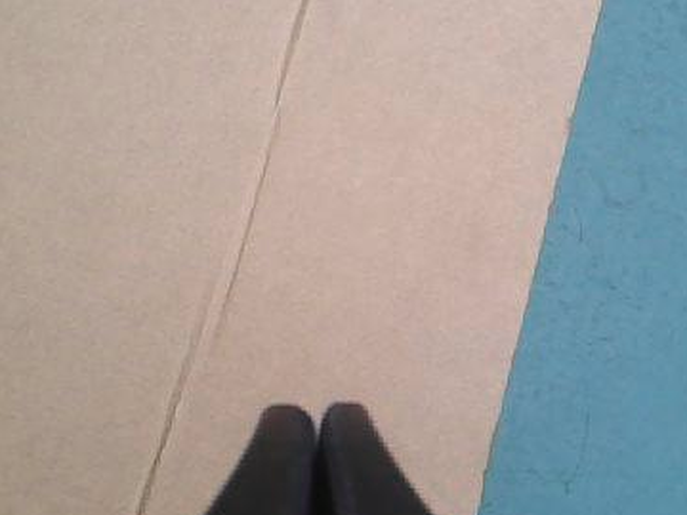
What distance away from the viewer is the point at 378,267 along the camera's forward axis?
31.4 cm

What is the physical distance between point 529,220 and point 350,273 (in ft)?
0.210

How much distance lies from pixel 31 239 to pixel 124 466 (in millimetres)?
79

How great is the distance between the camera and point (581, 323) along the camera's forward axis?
318 millimetres

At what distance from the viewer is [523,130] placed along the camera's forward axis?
0.329 metres

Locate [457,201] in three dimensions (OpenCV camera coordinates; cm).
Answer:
(3.8, -1.9, 32.1)

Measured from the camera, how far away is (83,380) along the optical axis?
0.297 meters

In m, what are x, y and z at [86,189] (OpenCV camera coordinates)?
(-0.085, -0.022, 0.308)

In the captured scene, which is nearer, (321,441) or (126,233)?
(321,441)

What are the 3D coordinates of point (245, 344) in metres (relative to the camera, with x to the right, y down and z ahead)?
(-0.032, 0.028, 0.305)

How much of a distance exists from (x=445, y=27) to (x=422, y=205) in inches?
2.57

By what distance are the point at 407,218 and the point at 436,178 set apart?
0.057 feet

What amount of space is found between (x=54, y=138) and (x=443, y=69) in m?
0.135

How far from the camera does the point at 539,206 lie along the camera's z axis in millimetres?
324

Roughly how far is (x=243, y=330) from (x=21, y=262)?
75 mm

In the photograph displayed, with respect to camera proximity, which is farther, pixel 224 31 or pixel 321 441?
pixel 224 31

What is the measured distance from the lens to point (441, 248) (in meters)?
0.318

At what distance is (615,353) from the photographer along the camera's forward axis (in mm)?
318

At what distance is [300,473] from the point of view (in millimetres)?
100

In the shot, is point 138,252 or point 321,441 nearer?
point 321,441

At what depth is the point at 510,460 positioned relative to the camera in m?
0.308
